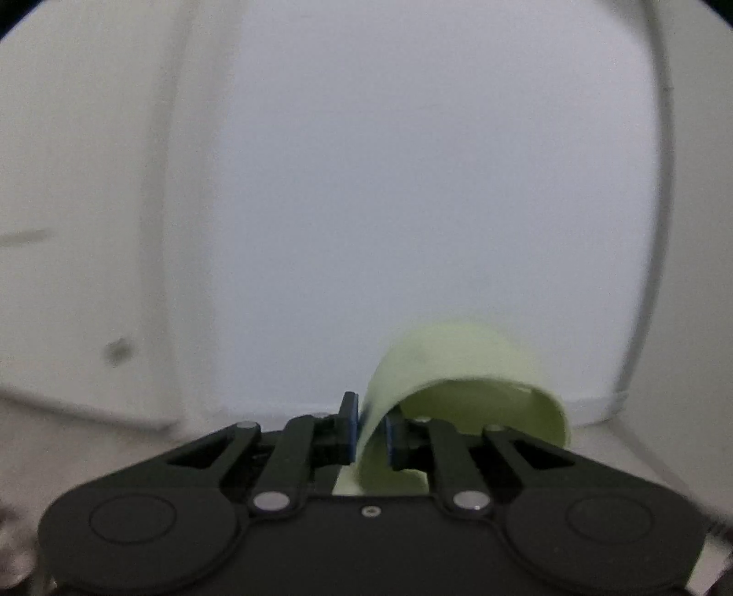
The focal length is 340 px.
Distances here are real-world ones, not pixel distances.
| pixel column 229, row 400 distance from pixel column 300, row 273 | 0.191 metres. |
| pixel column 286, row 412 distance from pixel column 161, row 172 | 0.332 metres. |
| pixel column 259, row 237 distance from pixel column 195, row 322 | 0.128 metres. |
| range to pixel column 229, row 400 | 0.410 metres. |
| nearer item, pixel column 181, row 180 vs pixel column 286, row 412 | Pixel column 181, row 180. |
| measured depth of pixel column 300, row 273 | 0.375 metres. |
